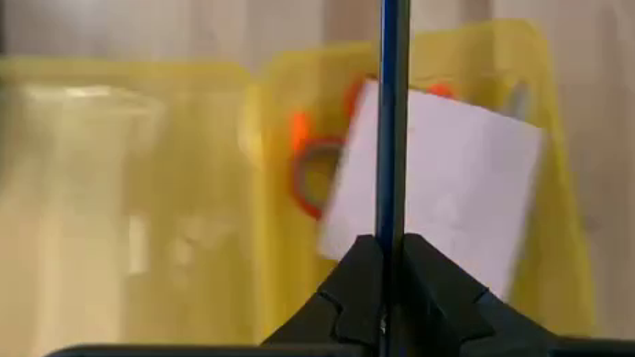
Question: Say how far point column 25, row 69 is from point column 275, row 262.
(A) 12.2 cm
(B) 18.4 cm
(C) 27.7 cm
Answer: (B)

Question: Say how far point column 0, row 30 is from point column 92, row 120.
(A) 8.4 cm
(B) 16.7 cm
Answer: (A)

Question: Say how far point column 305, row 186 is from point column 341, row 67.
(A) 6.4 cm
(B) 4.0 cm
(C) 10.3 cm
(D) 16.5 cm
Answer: (A)

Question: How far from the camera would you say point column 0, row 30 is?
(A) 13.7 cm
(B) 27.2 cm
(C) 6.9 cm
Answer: (B)

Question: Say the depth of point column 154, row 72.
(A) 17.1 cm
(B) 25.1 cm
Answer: (B)

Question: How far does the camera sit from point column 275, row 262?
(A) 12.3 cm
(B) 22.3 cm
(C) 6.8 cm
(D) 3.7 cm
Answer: (B)

